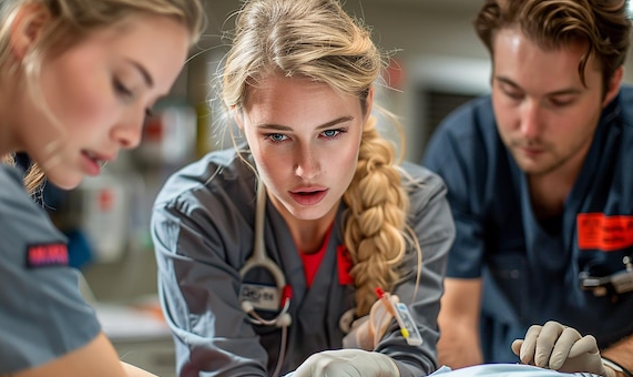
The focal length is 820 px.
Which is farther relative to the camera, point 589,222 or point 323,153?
point 589,222

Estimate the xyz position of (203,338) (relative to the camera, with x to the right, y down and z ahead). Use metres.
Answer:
(-0.17, 0.23, 1.26)

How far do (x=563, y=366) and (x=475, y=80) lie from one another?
3.60m

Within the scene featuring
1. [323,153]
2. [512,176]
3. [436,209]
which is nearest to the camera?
[323,153]

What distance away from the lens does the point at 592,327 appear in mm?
1365

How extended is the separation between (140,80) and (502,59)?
0.90 metres

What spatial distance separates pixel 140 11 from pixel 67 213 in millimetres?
2560

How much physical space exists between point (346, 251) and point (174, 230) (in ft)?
0.99

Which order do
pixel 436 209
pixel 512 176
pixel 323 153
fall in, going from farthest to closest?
pixel 512 176
pixel 436 209
pixel 323 153

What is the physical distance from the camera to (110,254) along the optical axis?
3467mm

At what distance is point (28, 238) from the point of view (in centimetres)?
82

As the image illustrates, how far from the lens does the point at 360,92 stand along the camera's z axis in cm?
126

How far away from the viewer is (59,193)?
3.06 meters

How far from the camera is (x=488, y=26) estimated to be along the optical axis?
1.64 m

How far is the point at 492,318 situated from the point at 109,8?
1.18 meters

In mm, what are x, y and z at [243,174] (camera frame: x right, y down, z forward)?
(-124, -23, 1382)

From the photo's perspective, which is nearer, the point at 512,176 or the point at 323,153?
the point at 323,153

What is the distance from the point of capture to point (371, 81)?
127cm

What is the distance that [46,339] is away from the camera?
0.82 m

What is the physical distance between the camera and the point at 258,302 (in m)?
1.36

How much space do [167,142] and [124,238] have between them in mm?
454

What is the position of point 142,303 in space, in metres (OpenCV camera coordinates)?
(-0.74, 0.48, 3.45)
